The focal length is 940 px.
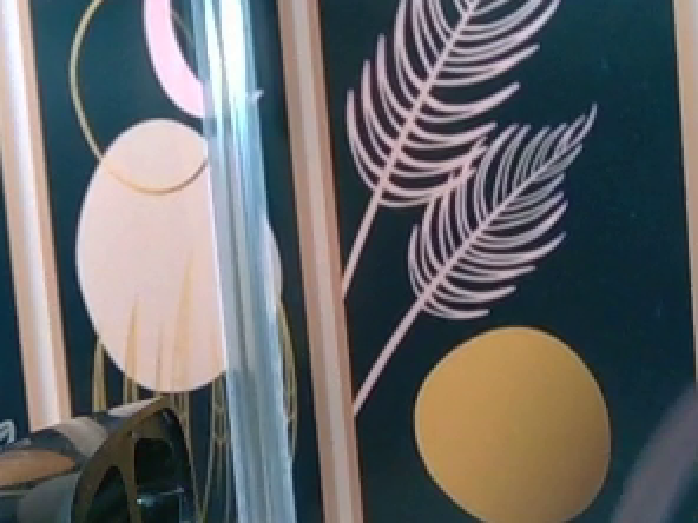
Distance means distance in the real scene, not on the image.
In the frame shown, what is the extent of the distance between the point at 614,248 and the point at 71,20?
18.91 inches

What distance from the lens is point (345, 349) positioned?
0.893 meters

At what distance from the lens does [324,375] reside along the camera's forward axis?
2.972ft

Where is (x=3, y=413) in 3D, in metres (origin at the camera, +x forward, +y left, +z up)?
(0.674, 0.259, -0.114)

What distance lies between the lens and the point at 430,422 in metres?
0.853

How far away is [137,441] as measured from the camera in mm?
84

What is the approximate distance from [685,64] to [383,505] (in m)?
0.461

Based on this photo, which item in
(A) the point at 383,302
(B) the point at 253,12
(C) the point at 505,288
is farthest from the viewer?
(B) the point at 253,12

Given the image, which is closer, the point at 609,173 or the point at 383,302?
the point at 609,173

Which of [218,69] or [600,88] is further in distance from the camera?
[218,69]

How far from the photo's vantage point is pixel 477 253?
2.709 ft

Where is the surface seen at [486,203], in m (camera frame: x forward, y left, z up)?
(0.819, -0.117, 0.048)

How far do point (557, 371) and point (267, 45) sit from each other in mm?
413

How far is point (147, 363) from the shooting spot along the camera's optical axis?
818mm

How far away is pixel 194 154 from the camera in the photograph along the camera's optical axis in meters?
0.903

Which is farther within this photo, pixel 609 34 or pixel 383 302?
pixel 383 302

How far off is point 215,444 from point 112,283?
204mm

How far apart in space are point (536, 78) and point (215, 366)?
39.4cm

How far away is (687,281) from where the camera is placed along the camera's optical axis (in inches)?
29.22

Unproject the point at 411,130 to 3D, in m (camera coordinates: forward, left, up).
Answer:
(0.852, -0.054, 0.115)

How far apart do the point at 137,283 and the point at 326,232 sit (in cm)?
19.0

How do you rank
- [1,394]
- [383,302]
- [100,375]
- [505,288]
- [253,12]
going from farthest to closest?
[253,12] → [383,302] → [505,288] → [100,375] → [1,394]

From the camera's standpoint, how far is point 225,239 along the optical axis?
921 mm
